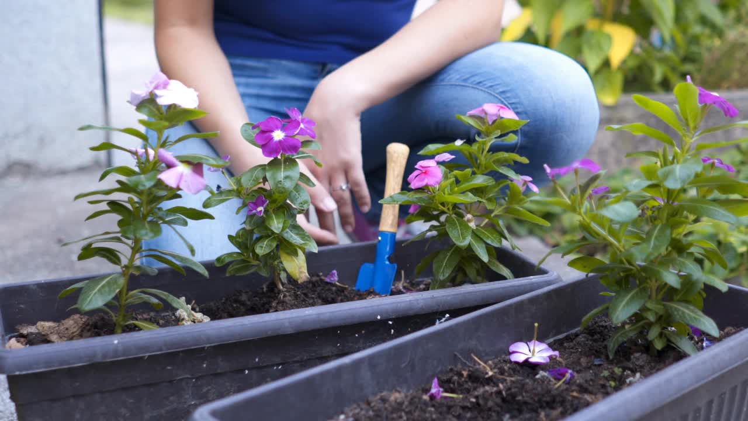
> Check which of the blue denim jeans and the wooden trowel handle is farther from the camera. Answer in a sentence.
When the blue denim jeans and the wooden trowel handle are compared by camera distance, the farther is the blue denim jeans.
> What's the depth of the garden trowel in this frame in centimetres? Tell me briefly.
The depth at the garden trowel is 111 cm.
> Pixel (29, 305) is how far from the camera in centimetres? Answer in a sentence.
Seen from the camera, pixel (29, 305) lies at a depth of 99 cm.
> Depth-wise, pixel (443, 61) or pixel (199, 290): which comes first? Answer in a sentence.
Of pixel (443, 61) and pixel (199, 290), the shallower in depth is pixel (199, 290).
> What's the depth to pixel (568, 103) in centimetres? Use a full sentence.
The distance from the camera to pixel (568, 103) comes out to 121 cm.
